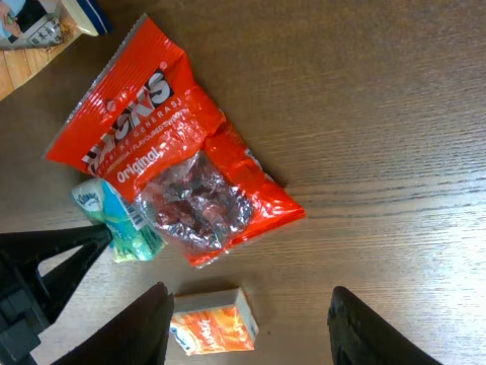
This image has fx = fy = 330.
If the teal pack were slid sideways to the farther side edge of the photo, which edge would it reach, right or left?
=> Right.
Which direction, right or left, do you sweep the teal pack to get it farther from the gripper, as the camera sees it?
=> Left.
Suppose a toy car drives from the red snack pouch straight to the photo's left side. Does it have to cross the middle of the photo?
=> No.
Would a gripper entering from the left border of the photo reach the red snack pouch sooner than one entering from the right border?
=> Yes.
